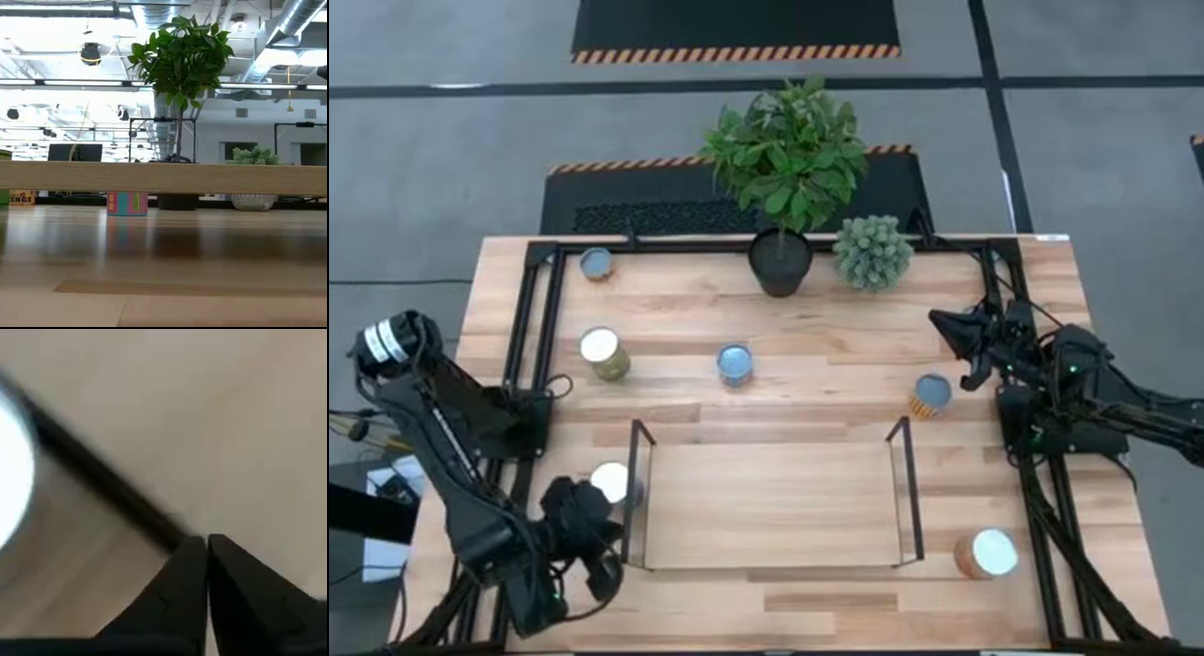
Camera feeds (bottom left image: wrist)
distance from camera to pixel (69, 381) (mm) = 180
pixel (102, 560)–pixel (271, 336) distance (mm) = 139
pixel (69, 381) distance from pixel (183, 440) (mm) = 55
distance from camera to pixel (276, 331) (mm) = 212
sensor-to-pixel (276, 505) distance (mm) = 193
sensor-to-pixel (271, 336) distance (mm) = 211
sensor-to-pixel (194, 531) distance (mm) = 181
